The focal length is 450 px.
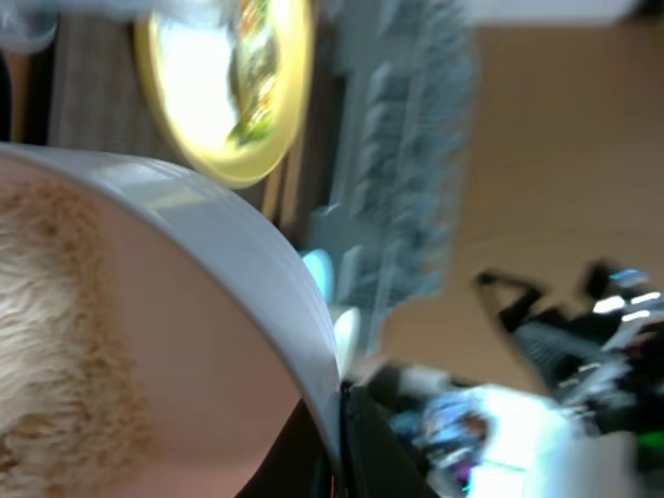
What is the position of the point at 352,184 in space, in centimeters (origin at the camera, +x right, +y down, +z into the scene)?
(2.1, -6.8, 47.6)

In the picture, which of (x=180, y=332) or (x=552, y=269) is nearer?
(x=180, y=332)

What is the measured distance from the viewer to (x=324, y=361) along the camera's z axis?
9.1 cm

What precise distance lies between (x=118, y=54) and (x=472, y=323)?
0.96 m

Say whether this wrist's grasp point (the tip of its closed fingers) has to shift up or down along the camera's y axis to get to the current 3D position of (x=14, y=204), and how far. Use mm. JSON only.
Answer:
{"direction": "up", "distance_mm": 45}

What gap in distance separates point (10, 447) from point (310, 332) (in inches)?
3.82

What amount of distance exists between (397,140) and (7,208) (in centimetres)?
39.3

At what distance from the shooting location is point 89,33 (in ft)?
0.71

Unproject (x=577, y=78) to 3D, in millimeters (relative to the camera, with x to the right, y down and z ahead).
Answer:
(505, -352, 919)

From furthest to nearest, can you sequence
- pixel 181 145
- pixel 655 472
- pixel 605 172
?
1. pixel 605 172
2. pixel 655 472
3. pixel 181 145

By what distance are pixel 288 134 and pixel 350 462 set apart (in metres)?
0.35

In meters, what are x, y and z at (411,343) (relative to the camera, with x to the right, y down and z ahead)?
(0.194, 0.232, 1.102)

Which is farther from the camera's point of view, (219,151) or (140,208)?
(219,151)

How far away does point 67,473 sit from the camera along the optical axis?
127 millimetres

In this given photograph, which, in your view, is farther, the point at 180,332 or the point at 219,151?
the point at 219,151

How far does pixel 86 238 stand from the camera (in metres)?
0.12

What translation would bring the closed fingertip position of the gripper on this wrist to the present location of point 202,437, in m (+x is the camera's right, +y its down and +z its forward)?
(-0.039, 0.024, 0.042)

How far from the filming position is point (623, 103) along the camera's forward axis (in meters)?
0.90

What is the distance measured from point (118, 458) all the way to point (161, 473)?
0.044 feet

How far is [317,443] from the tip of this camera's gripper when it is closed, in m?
0.03

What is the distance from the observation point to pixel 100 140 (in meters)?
0.23

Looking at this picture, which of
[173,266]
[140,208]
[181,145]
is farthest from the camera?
[181,145]

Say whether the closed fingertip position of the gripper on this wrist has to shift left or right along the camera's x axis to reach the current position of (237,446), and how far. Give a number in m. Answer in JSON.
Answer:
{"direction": "left", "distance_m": 0.028}

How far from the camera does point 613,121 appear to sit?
90.6 cm

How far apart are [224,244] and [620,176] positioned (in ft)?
3.41

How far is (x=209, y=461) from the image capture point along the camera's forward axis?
0.14 metres

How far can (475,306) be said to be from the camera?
1040mm
